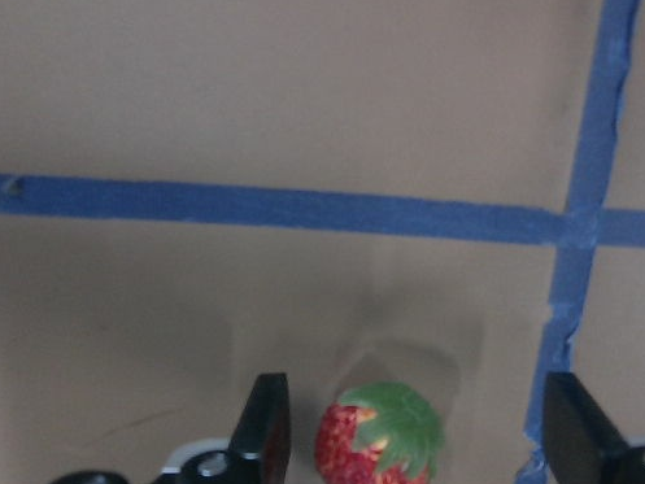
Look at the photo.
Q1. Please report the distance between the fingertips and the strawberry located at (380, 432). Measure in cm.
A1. It measures 2.0 cm.

